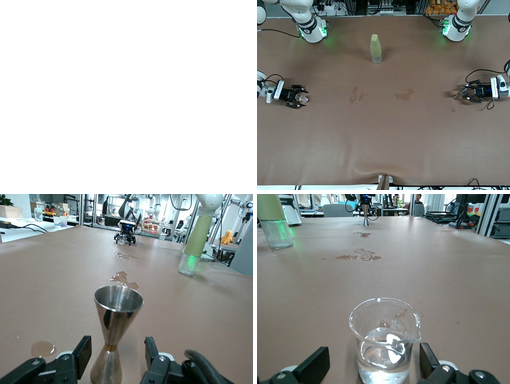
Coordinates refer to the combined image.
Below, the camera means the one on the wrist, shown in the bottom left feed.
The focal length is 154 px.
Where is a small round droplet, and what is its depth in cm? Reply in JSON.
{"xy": [43, 348], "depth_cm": 21.7}
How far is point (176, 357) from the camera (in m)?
0.242
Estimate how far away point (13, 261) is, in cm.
48.2
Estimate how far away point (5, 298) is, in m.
0.306
